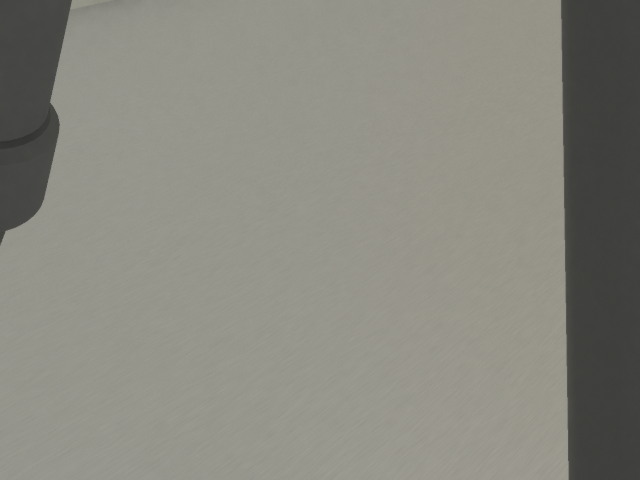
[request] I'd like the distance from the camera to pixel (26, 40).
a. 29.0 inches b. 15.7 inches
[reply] b.
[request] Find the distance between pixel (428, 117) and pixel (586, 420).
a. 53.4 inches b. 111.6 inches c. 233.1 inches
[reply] a.
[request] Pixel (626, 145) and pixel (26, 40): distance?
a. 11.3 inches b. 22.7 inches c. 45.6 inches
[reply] a.
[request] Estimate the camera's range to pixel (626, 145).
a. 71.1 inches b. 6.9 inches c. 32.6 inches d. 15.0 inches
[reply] b.
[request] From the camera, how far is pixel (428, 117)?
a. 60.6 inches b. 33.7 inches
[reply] a.
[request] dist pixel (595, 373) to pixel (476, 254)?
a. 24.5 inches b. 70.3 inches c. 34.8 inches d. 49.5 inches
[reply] c.
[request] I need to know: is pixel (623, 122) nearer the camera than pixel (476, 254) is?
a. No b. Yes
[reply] b.
